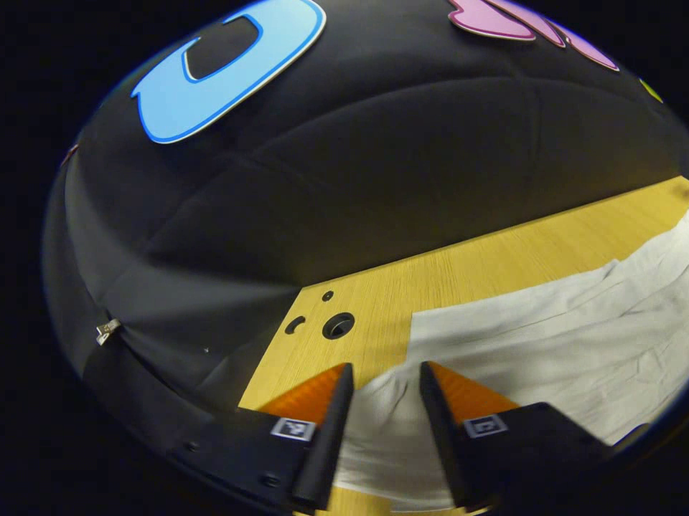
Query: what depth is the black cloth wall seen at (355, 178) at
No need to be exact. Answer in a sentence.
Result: From the viewpoint of this photo, the black cloth wall seen at (355, 178) is 257 mm away.
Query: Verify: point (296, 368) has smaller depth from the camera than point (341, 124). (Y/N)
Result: N
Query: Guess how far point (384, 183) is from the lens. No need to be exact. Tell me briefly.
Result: Point (384, 183) appears at a camera distance of 258 mm.
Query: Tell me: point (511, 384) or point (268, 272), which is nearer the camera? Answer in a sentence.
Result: Of point (268, 272) and point (511, 384), the one nearer the lens is point (511, 384).
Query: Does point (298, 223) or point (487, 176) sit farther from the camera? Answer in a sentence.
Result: Of point (298, 223) and point (487, 176), the more remote from the camera is point (298, 223).
